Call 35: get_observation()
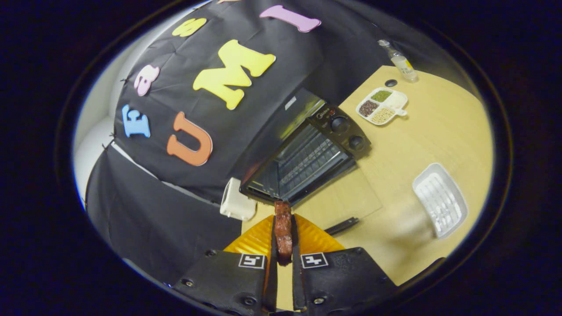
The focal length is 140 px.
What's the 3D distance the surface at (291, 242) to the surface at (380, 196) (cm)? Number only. 26.2
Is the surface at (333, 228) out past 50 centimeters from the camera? No
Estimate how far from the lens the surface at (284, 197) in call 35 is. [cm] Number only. 43.9
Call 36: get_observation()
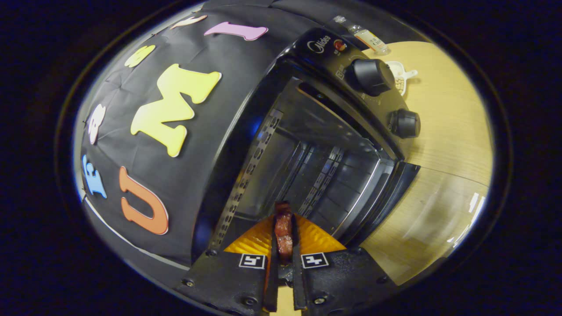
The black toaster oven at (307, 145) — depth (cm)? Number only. 28.9
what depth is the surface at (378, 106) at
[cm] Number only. 9.0
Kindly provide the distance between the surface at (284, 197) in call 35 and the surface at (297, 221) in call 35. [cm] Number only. 32.8
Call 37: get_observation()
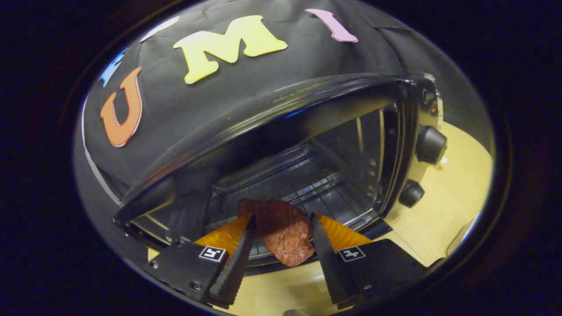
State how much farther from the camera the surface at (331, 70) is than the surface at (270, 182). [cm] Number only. 16.0
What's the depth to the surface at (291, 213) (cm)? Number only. 14.3
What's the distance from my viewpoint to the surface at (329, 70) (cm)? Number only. 40.8
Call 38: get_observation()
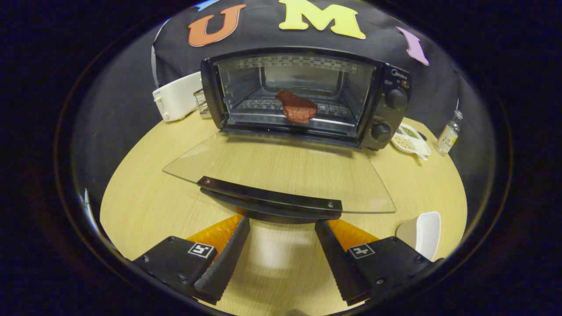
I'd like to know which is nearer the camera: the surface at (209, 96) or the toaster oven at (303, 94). surface at (209, 96)
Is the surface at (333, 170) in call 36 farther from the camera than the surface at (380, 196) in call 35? No
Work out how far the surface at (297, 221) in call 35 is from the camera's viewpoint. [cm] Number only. 12.0
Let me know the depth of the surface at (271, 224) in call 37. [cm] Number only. 13.9
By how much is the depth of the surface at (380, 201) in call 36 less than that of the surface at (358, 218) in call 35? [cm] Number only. 12.6
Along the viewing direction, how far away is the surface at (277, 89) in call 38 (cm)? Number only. 38.5
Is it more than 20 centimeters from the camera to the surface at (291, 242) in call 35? No
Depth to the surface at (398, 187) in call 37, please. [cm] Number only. 9.7
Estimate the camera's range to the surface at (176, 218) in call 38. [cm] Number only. 14.6
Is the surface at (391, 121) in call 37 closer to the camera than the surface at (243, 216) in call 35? Yes
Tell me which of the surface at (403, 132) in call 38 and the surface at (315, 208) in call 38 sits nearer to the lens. surface at (315, 208) in call 38
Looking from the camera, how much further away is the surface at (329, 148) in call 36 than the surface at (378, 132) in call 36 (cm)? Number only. 12.3
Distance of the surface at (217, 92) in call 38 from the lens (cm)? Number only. 20.8
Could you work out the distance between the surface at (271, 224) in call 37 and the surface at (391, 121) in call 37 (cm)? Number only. 15.5
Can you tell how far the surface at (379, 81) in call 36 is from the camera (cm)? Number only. 6.7
